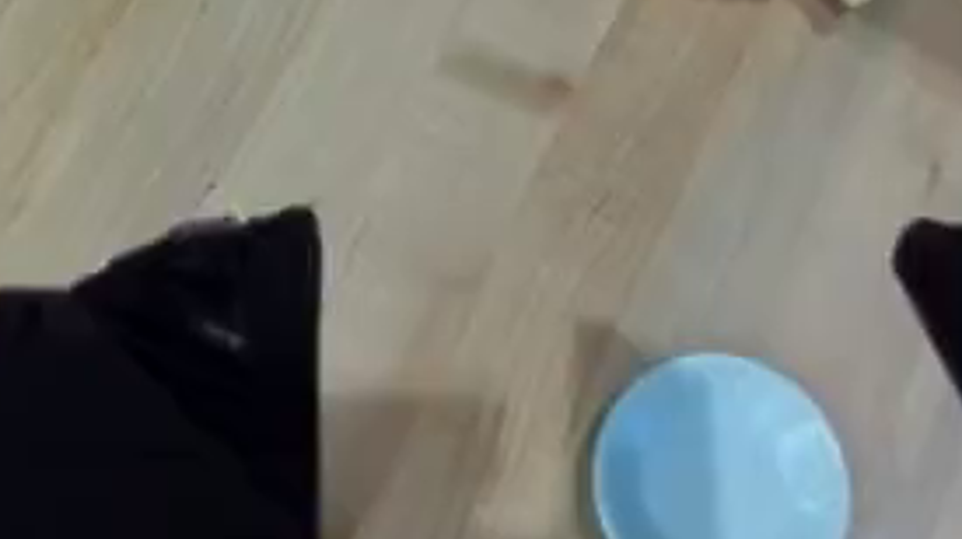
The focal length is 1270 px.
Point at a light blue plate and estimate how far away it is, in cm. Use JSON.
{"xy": [722, 474], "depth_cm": 39.6}
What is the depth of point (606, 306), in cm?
41.2
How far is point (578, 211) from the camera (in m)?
0.421
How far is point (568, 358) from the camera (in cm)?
40.7
